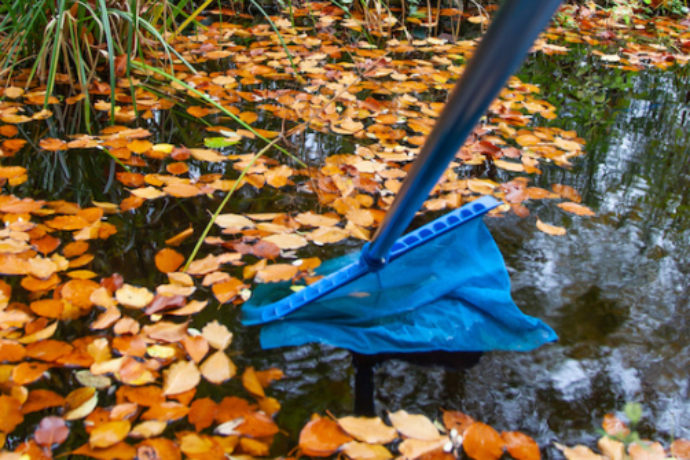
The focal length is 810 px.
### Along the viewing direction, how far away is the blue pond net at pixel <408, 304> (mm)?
1137 mm

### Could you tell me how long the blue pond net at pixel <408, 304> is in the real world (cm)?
42.0 cm

